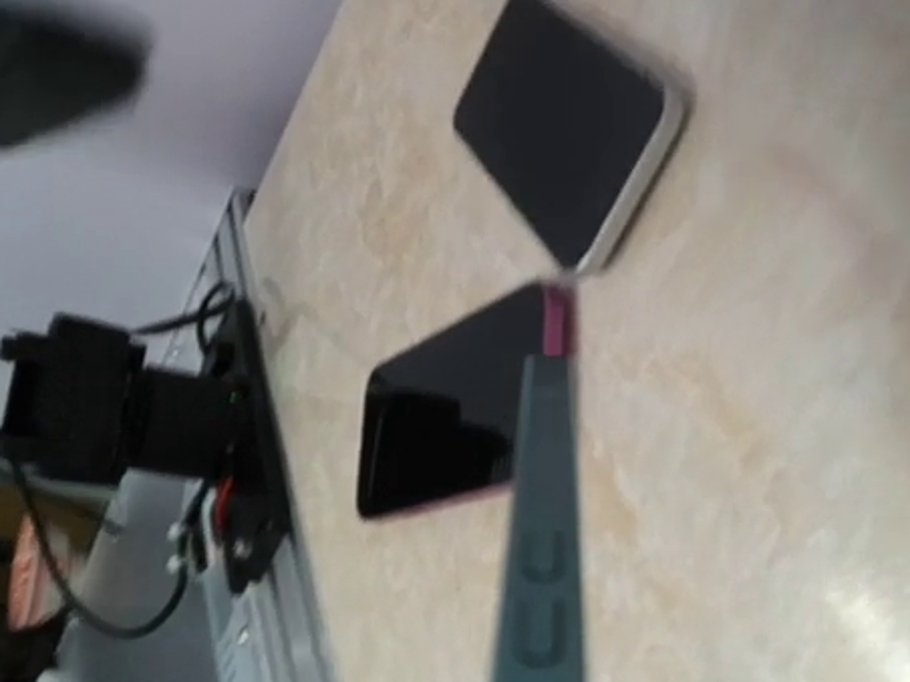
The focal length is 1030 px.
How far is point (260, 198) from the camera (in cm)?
69.7
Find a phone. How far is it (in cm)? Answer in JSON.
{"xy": [572, 123], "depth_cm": 36.0}
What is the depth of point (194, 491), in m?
0.660
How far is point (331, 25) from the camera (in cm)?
69.6
